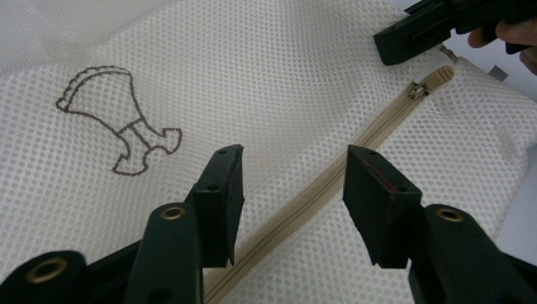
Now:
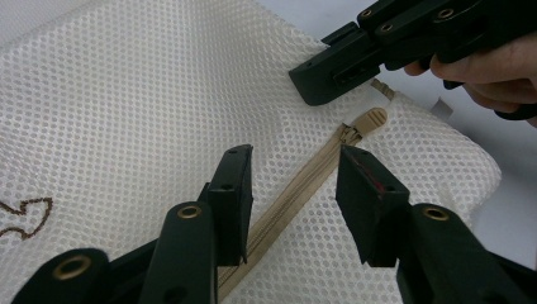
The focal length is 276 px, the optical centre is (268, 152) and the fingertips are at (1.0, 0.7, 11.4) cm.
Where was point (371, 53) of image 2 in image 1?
[446, 19]
